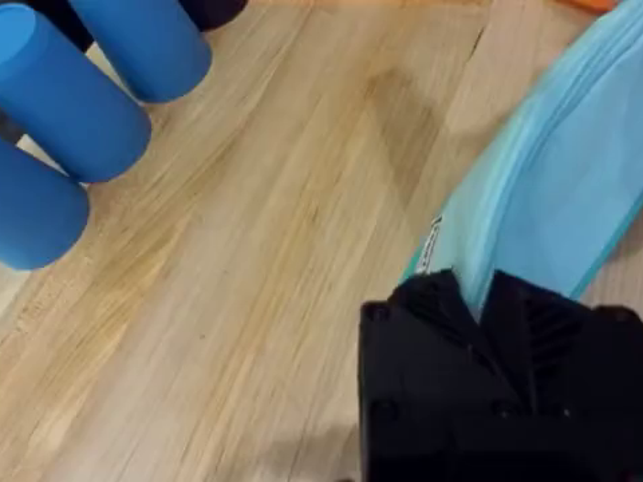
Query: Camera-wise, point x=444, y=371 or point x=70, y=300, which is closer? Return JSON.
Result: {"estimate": "point x=444, y=371"}
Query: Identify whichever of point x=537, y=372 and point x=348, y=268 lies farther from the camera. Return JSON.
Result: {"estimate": "point x=348, y=268"}
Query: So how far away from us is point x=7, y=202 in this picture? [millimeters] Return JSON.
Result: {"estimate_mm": 309}
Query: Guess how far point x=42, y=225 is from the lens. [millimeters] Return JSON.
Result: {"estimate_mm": 329}
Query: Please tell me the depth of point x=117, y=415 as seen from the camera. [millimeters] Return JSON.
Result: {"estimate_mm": 290}
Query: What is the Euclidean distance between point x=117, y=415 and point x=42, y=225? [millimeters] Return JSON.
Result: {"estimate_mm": 134}
